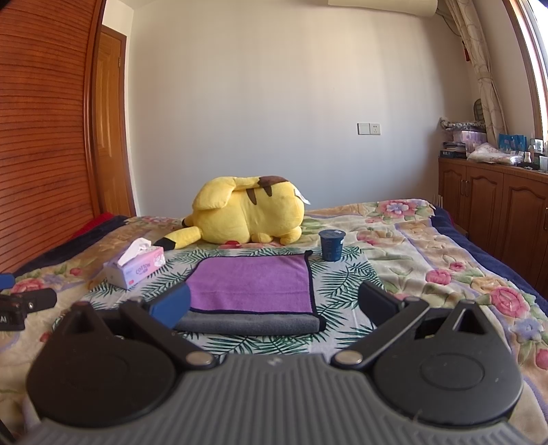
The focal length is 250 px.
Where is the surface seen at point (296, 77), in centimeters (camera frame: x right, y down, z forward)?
(14.7, -104.6, 157.3)

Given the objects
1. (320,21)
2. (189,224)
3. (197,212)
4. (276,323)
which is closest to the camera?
(276,323)

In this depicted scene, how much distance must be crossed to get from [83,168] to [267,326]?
3.353 ft

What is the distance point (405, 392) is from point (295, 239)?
31.06 inches

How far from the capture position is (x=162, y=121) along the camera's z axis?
68.64 inches

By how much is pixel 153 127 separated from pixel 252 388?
2.138m

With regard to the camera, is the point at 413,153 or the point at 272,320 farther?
the point at 413,153

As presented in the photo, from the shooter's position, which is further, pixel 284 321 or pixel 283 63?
pixel 283 63

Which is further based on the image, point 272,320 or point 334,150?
point 334,150

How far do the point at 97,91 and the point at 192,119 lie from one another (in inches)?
32.60

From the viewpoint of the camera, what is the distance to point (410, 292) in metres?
0.473

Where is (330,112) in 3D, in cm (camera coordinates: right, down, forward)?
(38.4, -79.1, 162.5)

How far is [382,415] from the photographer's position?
1.42 inches

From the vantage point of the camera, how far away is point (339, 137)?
1.672 meters

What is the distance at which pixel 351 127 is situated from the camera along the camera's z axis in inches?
64.52

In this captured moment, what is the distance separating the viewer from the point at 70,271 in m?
0.565

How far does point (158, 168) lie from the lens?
1862 millimetres

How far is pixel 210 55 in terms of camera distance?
1561mm

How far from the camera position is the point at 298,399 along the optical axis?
4.3 centimetres

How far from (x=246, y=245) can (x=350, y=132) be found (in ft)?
4.201

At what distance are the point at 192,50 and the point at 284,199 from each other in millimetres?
1638

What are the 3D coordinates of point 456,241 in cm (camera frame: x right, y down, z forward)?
(59.5, 5.4, 67.8)

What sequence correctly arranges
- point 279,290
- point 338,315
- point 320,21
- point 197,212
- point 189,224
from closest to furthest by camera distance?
point 338,315 < point 279,290 < point 197,212 < point 189,224 < point 320,21
